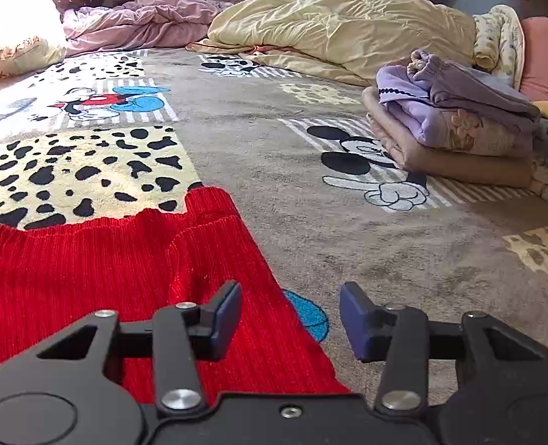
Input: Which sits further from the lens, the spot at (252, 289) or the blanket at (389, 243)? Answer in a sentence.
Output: Checking the blanket at (389, 243) against the spot at (252, 289), the farther from the camera turns out to be the blanket at (389, 243).
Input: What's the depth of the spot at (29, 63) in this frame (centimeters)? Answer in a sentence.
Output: The range from the camera to the spot at (29, 63) is 74.5 cm.
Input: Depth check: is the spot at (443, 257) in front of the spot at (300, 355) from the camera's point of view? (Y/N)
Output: N
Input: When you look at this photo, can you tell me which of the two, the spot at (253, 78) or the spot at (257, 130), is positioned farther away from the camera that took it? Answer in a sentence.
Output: Comparing the spot at (257, 130) and the spot at (253, 78), the more distant object is the spot at (253, 78).
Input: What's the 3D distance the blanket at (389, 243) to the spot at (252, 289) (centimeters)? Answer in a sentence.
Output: The Euclidean distance from the blanket at (389, 243) to the spot at (252, 289) measures 16.6 cm.
